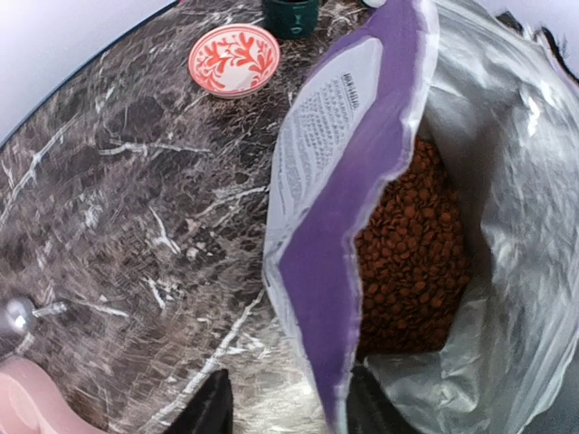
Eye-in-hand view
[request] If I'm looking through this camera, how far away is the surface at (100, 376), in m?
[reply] 0.342
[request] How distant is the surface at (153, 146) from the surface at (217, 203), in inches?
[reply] 4.9
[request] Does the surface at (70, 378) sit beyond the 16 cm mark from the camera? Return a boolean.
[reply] true
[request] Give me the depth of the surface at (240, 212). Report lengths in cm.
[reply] 37.8
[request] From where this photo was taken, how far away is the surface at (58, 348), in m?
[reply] 0.345
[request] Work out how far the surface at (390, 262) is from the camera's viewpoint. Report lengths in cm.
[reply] 22.4
